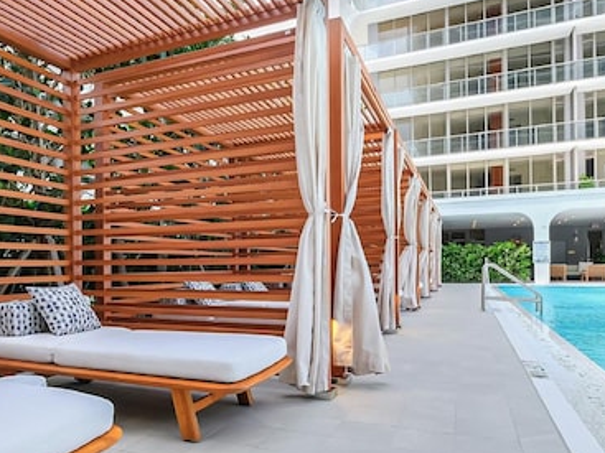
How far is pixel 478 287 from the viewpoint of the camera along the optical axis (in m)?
17.5

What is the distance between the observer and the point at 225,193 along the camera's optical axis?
4.50m

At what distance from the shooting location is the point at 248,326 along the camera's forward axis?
14.1 ft

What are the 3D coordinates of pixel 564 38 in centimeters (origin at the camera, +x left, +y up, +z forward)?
(-899, 645, 2014)

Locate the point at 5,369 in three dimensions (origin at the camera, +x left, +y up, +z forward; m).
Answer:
(2.14, -1.03, 3.35)

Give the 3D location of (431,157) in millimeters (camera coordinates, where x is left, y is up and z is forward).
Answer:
(-4689, 2506, 20452)

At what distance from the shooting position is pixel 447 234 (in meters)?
23.3

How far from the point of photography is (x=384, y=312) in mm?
6654

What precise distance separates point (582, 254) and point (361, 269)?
21.6 m

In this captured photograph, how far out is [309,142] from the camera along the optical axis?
3827 mm

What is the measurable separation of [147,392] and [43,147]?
99.2 inches

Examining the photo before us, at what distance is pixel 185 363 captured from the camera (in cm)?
272

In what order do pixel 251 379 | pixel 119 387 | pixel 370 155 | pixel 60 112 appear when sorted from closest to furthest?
1. pixel 251 379
2. pixel 119 387
3. pixel 60 112
4. pixel 370 155

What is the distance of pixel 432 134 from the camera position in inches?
829

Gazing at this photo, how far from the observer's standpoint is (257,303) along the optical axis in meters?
5.11

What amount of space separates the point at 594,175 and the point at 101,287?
62.7 feet

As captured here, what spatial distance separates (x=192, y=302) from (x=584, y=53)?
19.5m

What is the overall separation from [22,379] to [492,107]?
2067 centimetres

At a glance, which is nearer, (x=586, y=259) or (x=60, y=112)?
(x=60, y=112)

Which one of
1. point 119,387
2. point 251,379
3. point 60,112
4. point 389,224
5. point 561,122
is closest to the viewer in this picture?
point 251,379

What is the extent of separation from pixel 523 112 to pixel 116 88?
1843 centimetres

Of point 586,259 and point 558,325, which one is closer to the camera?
point 558,325

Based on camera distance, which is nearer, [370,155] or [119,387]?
[119,387]
